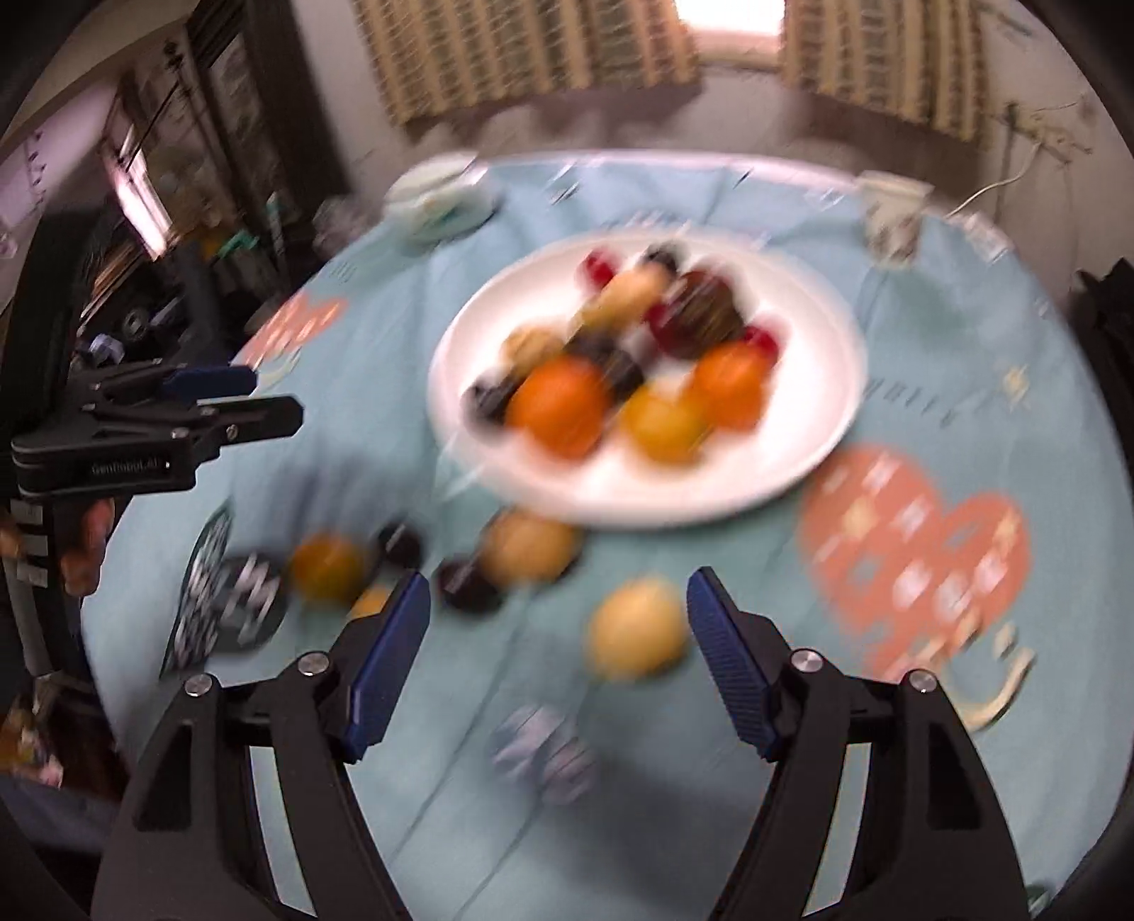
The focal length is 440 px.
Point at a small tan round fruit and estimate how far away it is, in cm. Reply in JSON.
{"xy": [521, 545], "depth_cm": 17.4}
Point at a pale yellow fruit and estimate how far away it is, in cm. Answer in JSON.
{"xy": [639, 631], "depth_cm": 14.7}
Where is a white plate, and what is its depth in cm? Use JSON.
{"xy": [616, 487], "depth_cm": 20.9}
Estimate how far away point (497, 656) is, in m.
0.180
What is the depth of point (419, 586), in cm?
10.7
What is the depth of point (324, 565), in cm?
18.8
